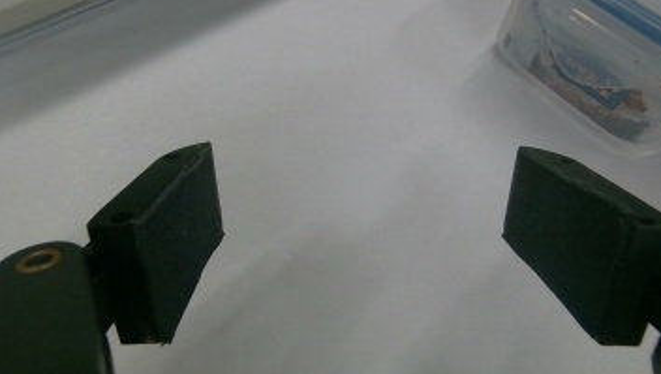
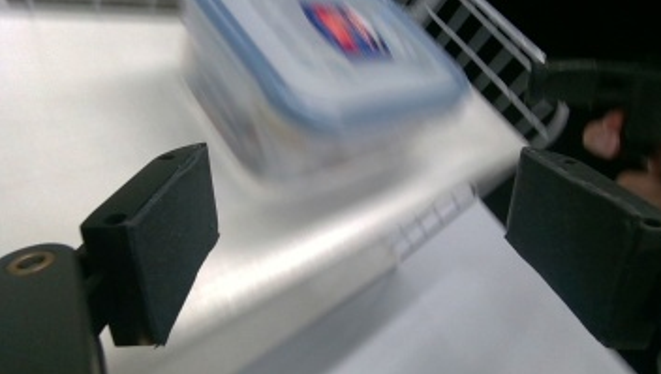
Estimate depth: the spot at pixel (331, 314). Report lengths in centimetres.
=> 38 cm.
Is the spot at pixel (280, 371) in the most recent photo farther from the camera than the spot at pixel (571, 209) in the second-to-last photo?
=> Yes.
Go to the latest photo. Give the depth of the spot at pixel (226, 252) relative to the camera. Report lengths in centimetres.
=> 34 cm.
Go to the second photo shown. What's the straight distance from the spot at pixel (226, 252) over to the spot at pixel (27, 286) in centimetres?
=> 28 cm.
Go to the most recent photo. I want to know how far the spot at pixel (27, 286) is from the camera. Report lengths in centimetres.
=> 6 cm.
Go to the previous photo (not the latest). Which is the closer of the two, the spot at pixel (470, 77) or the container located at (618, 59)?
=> The container located at (618, 59).
